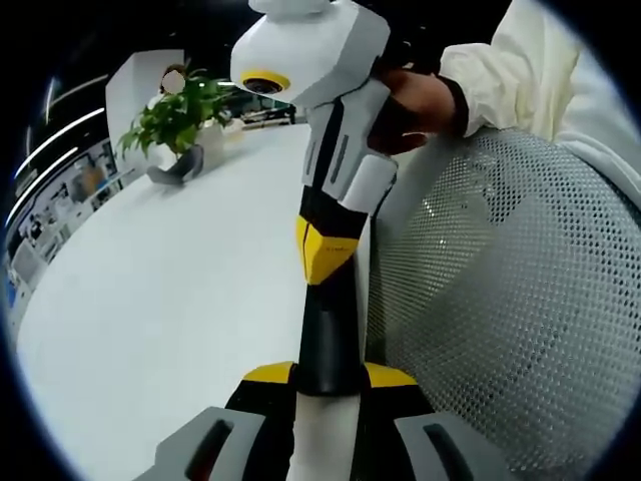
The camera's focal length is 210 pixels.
If I'm looking through this camera, how far away is the point at <332, 197>?

11.3 centimetres

If I'm looking through this camera, how far away is the wide white table @ <169, 301>?

16.7 centimetres

If I'm looking through this camera, how far away is the slim black remote @ <328, 341>?

12.8 centimetres

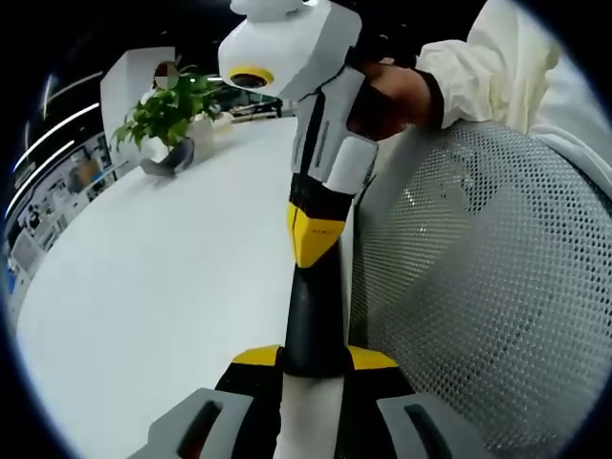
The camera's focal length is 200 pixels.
If I'm looking through this camera, how far away is the long black remote control @ <313, 316>?

12.9 centimetres

If I'm looking through this camera, how far away is the point at <425, 102>?

10.7 centimetres

If I'm looking through this camera, how far away is the white round table @ <153, 276>?

17.6 centimetres

